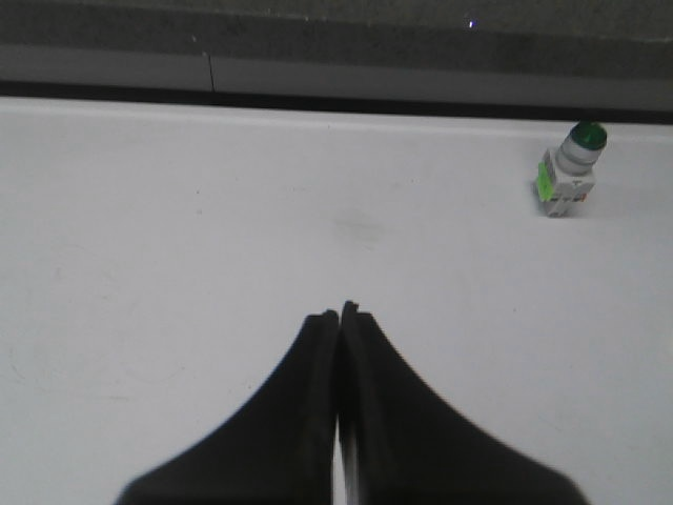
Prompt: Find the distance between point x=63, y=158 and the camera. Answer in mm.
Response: About 424mm.

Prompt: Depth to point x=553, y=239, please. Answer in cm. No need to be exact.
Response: Roughly 42cm from the viewpoint.

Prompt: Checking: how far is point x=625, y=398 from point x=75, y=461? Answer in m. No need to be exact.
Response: It comes to 0.34m.

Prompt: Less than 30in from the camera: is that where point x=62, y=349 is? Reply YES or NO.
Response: YES.

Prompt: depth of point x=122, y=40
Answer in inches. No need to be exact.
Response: Close to 16in.

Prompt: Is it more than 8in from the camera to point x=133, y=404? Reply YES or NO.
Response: YES.

